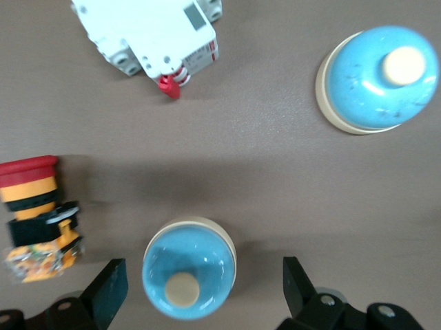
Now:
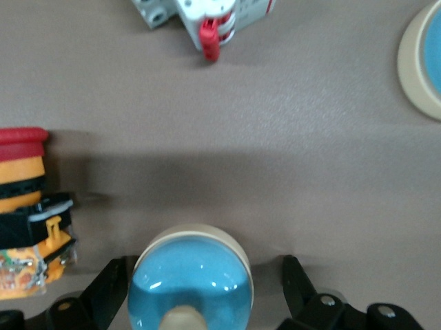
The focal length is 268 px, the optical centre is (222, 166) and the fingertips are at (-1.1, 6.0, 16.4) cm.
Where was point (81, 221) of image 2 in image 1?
[86, 222]
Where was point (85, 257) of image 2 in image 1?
[90, 250]
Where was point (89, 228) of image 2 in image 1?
[92, 227]
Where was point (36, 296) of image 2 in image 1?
[56, 278]
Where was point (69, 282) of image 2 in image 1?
[79, 269]
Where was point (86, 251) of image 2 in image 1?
[91, 245]
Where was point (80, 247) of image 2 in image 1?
[87, 242]
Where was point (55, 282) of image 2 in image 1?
[68, 268]
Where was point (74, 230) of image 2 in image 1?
[81, 229]
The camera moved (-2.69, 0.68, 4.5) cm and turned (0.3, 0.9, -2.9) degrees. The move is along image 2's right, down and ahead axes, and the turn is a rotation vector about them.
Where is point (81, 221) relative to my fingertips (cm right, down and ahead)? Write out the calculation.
Same point in image 1: (86, 222)
Lens distortion: small
Corrected for the turn = (86, 222) rotated by (-0.3, -0.9, 2.9) degrees = (78, 217)
Disparity in y = 217 - 221 = -4 px, too small to triangulate
Depth by eye ≈ 14.4 cm
Right of the camera = (x - centre x) × depth / focal length = (81 - 222) × 14.4 / 268 = -7.6 cm
Down from the camera = (y - centre y) × depth / focal length = (221 - 166) × 14.4 / 268 = 3.0 cm
From the fingertips = (right, down, depth) - fingertips = (-7.6, 3.0, 14.4) - (-1.1, 6.0, 16.4) = (-6.5, -3.0, -2.0) cm
Would the fingertips close on that exact spot? no
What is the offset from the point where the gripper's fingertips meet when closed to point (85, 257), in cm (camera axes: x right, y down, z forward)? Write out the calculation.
Same point in image 1: (90, 250)
Lens distortion: small
Corrected for the turn = (90, 250) rotated by (-0.3, -0.9, 2.9) degrees = (80, 245)
Disparity in y = 245 - 257 = -12 px
Pixels from centre = 245 - 166 = 79 px
Depth = (focal length × move down - pixels from centre × move ahead) / disparity = (268 × 0.68 - 79 × 4.5) / (-12) = (182.24 - 355.5) / (-12) = -173.26 / (-12) = 14.4 cm
Right of the camera = (x - centre x) × depth / focal length = (85 - 222) × 14.4 / 268 = -7.4 cm
Down from the camera = (y - centre y) × depth / focal length = (257 - 166) × 14.4 / 268 = 4.9 cm
From the fingertips = (right, down, depth) - fingertips = (-7.4, 4.9, 14.4) - (-1.1, 6.0, 16.4) = (-6.3, -1.1, -2.0) cm
Would the fingertips close on that exact spot? no
